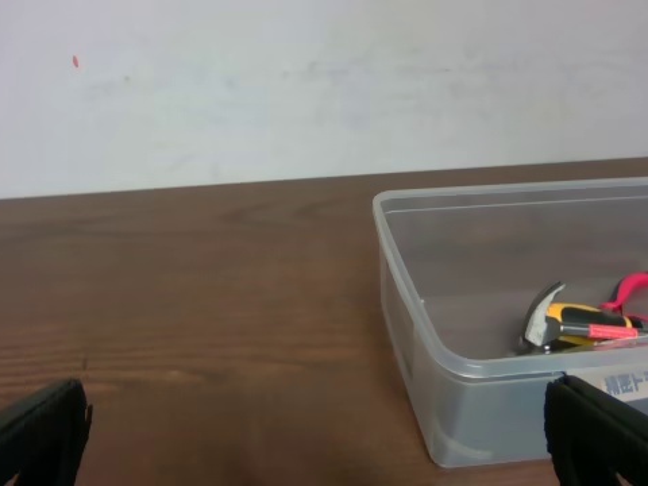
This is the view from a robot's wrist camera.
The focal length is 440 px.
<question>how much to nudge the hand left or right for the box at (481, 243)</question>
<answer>right: 126 millimeters</answer>
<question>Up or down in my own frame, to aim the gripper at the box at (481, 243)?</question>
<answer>down</answer>
